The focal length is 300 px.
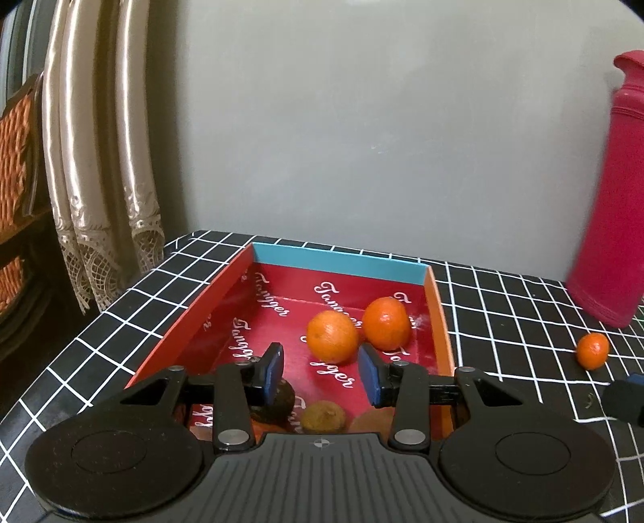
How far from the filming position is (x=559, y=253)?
35.9 cm

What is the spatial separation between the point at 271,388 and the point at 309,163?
0.37 meters

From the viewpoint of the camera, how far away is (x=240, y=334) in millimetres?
252

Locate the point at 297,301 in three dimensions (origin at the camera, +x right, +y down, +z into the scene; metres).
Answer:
(-0.023, 0.023, 0.297)

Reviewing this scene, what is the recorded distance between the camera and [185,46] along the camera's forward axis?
350 mm

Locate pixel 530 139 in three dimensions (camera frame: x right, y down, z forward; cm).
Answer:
(28.8, -19.1, 30.3)

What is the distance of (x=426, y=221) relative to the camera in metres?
0.41

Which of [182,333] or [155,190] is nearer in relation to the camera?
[182,333]

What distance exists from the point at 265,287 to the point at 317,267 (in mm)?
59

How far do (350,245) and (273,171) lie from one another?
0.16 m

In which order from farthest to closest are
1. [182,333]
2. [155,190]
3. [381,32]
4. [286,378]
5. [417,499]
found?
[155,190], [381,32], [286,378], [182,333], [417,499]

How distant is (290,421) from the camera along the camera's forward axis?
176mm

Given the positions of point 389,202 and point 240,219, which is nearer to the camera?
point 389,202

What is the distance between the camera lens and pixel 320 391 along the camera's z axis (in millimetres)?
206

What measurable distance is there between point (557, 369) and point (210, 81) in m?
0.59

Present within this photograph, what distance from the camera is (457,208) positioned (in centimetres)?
38.4

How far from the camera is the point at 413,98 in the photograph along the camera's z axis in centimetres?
32.9

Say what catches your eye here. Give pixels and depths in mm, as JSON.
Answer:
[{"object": "red box", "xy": [437, 306], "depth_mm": 207}]
